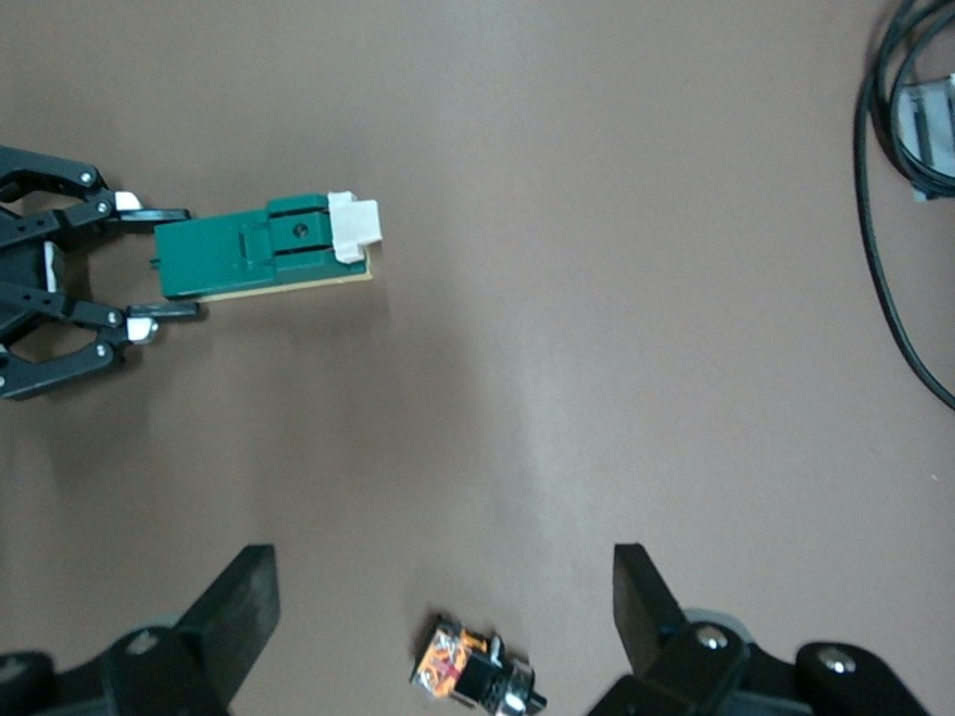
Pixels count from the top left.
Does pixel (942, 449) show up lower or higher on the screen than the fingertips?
higher
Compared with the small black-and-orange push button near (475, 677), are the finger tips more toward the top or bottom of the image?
top
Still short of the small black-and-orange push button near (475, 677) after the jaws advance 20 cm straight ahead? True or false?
false
